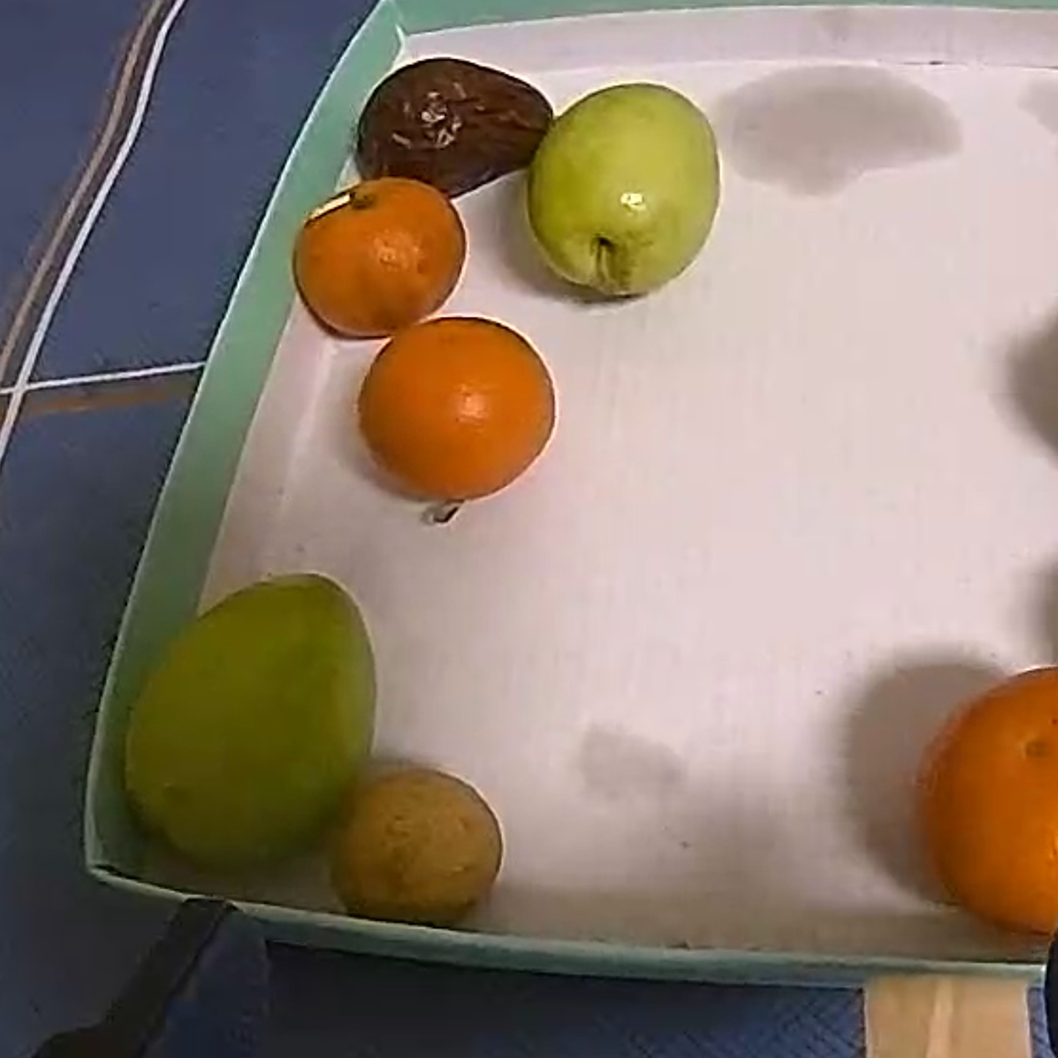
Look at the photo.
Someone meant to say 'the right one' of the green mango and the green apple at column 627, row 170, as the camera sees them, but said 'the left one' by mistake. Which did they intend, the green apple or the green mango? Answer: the green apple
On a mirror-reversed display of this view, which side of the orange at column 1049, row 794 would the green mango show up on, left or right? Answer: right
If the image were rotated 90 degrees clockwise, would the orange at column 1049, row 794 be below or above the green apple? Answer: below
